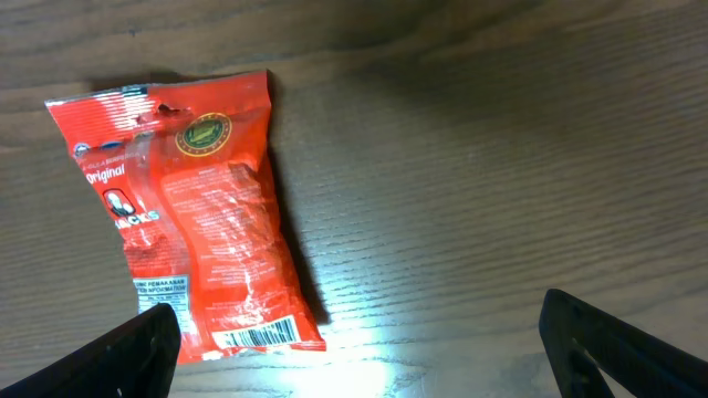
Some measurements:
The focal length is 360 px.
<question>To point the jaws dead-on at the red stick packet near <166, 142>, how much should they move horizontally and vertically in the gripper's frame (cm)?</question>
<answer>Left 9.4 centimetres, up 2.1 centimetres</answer>
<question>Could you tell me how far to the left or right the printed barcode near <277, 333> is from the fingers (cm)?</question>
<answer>Left 4.0 centimetres</answer>
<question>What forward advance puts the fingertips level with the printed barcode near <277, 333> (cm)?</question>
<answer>7.3 centimetres</answer>
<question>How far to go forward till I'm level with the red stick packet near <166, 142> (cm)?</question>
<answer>10.5 centimetres</answer>
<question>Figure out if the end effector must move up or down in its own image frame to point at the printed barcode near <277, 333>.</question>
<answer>Down</answer>
